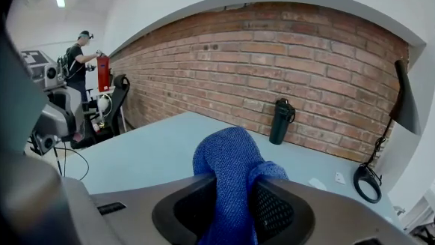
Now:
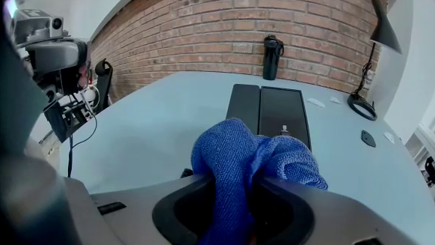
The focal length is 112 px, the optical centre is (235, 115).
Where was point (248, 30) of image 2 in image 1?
[261, 88]
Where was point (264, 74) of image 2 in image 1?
[272, 136]
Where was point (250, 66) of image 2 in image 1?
[258, 124]
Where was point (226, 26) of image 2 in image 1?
[239, 80]
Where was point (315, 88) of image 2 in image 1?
[323, 156]
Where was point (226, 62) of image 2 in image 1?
[234, 115]
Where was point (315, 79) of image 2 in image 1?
[324, 147]
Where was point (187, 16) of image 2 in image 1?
[204, 61]
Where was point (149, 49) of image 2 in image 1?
[166, 81]
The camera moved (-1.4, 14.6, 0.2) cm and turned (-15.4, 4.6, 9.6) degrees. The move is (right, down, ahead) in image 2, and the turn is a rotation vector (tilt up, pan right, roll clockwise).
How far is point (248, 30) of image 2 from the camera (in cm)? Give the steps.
Same point in image 1: (261, 88)
Lens distortion: too large to triangulate
Depth ≈ 50.3 cm
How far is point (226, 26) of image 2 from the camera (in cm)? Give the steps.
Same point in image 1: (239, 80)
Lens distortion: too large to triangulate
Depth ≈ 52.2 cm
